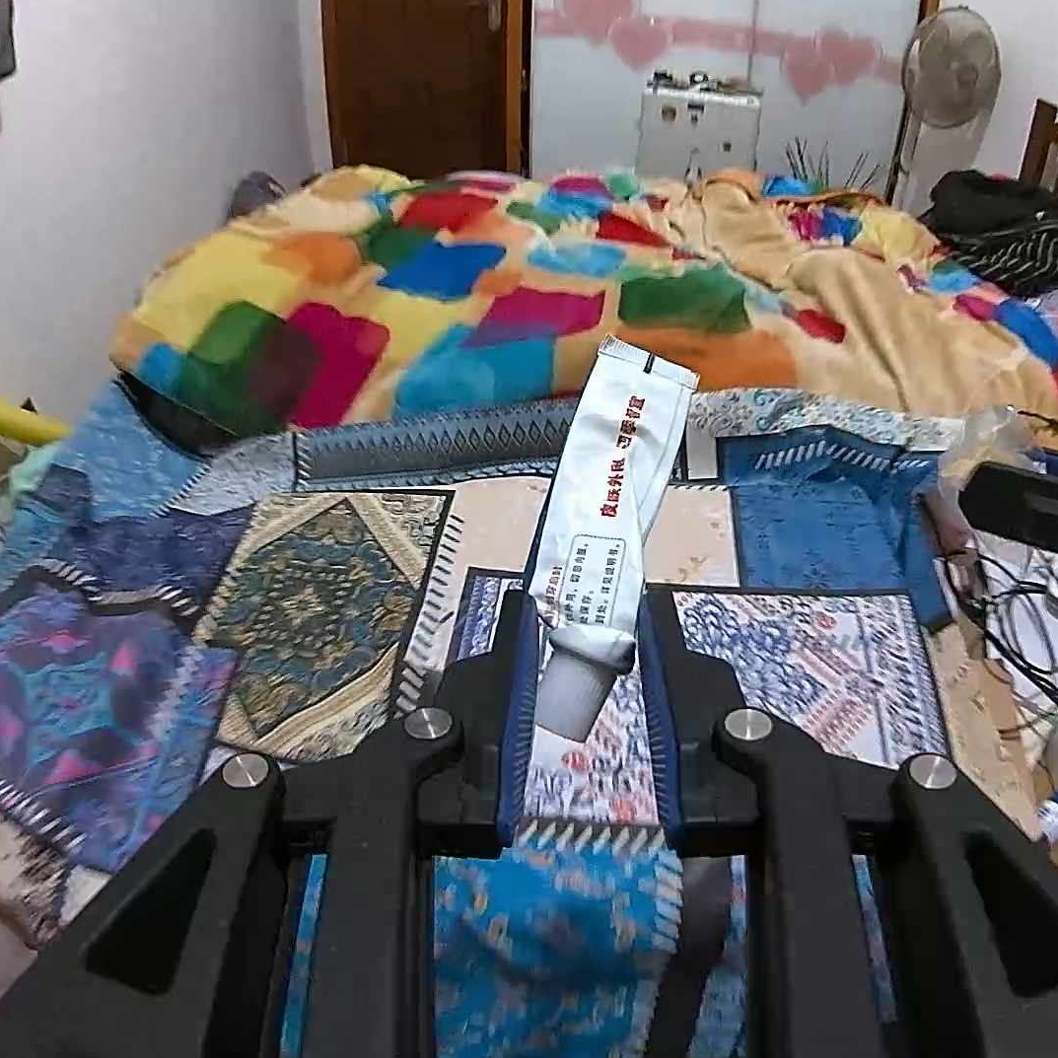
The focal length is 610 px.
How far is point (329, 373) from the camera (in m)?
0.61
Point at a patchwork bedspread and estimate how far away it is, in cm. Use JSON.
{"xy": [171, 611], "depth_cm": 34.4}
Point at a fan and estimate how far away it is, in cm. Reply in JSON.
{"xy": [953, 54], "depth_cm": 122.9}
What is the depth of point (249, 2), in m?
1.46
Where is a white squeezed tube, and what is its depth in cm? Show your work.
Pixel: (630, 420)
Edge pixels: (542, 527), (642, 550)
Apparent size = √((642 - 542)² + (550 - 527)²) = 103 px
True size ≈ 2.2 cm
Distance from the camera = focal length × true size / apparent size = 610 × 2.2 / 103 = 13.0 cm
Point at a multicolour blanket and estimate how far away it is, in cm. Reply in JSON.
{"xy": [466, 291], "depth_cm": 69.1}
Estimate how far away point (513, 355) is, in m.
0.56
